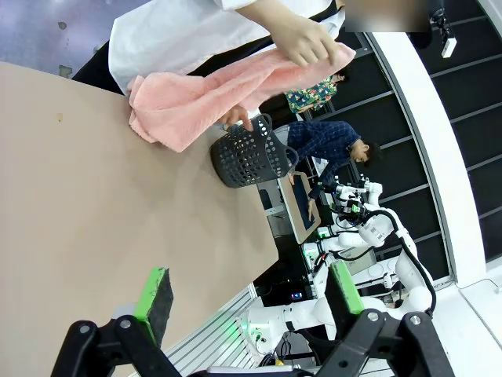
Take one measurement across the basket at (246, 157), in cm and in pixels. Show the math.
Real size ~ 19.9 cm
Opposite edges: (240, 126), (264, 180)
Size in the image = sqrt((264 - 240)**2 + (180 - 126)**2) = 59 px
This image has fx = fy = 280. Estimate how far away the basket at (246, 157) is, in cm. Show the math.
Depth = focal length * real size / size in the image = 280 * 19.9 / 59 = 94.4 cm
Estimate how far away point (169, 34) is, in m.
0.580
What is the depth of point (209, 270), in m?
0.754
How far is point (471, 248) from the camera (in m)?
3.727
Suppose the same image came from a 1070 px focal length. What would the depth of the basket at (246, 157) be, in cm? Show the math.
Depth = focal length * real size / size in the image = 1070 * 19.9 / 59 = 360.9 cm
